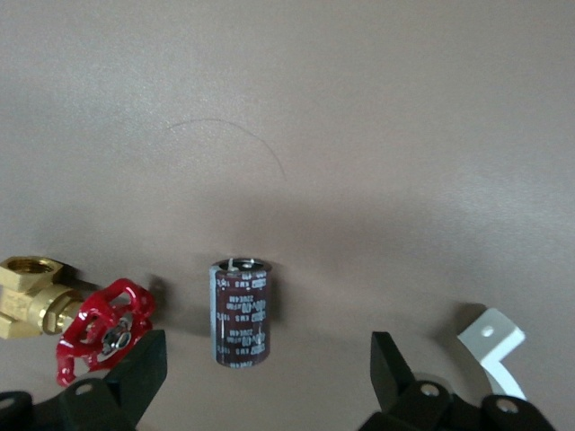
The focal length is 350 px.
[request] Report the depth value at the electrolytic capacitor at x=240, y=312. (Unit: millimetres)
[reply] 160
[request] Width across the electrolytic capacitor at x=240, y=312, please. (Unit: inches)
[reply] 1.0
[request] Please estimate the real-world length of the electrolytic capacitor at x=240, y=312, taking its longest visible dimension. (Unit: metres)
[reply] 0.052
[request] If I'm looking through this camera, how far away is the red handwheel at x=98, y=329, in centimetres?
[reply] 14.6
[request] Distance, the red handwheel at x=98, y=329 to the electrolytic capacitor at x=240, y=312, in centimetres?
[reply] 6.0
